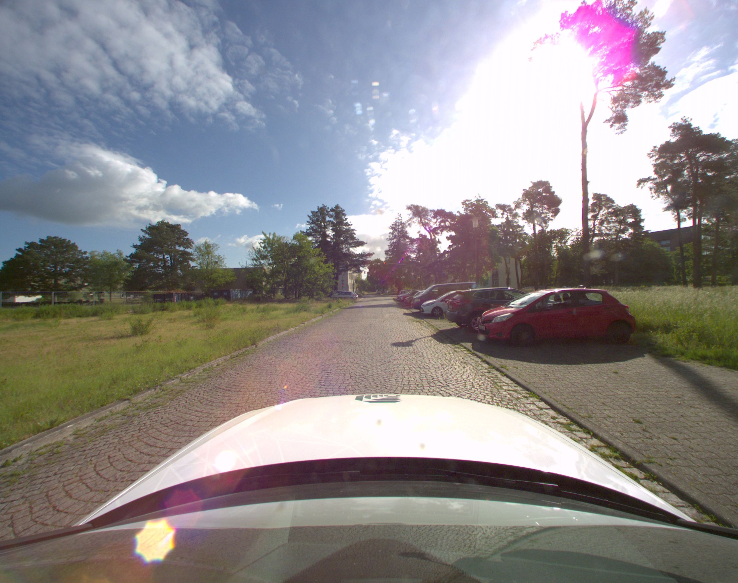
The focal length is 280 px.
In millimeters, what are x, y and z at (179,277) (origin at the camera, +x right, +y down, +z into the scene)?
(-43894, -2761, 62248)

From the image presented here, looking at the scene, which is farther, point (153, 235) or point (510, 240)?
point (510, 240)

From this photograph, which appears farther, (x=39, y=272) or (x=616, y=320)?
(x=39, y=272)

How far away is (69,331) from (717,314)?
22.1 meters

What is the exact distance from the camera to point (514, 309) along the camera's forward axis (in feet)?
24.7

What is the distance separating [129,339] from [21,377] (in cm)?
503

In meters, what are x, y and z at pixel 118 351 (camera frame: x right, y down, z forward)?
(-6.77, 1.61, 7.31)

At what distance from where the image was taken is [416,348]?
7268 millimetres

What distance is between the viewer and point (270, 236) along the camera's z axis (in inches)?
1609

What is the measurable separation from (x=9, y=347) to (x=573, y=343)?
1655 cm

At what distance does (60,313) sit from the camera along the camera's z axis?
18302mm

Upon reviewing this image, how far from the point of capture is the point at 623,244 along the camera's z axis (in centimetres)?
5520

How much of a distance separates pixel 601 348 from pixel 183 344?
11.0 m

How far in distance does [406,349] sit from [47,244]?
328ft

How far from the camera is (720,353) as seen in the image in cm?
533

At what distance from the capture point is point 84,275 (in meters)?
64.5

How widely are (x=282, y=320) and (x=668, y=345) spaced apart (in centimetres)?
1384

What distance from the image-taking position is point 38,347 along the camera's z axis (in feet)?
27.4

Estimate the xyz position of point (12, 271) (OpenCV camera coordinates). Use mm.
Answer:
(-79467, -4092, 60762)

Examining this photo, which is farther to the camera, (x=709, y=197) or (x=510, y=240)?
(x=510, y=240)

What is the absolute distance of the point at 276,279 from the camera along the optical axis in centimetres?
4080

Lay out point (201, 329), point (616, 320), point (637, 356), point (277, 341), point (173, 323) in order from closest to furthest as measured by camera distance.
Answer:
point (637, 356) → point (616, 320) → point (277, 341) → point (201, 329) → point (173, 323)

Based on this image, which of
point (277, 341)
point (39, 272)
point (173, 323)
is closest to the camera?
point (277, 341)
